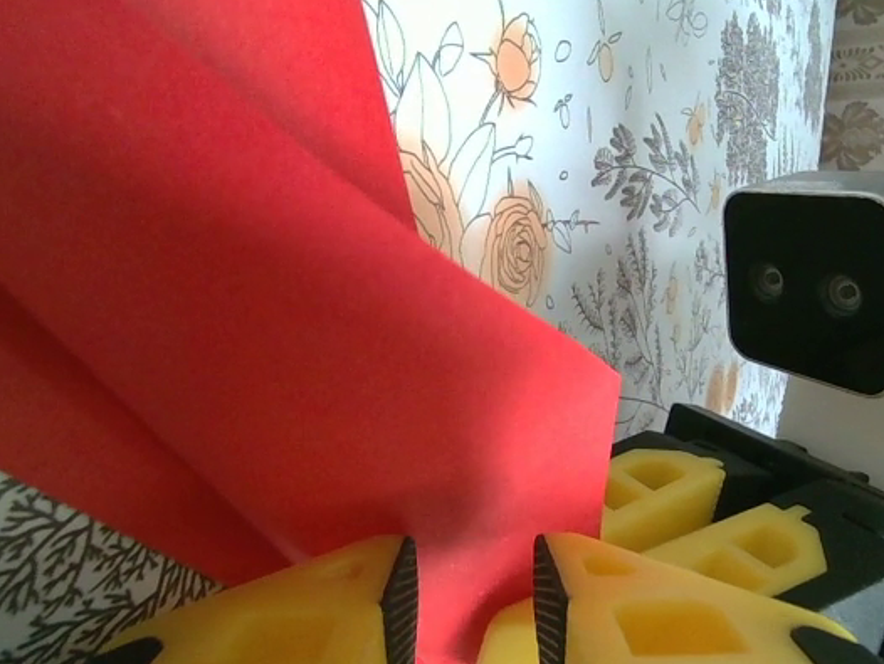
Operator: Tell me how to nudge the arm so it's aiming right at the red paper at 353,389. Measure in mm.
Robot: left: 16, up: 28
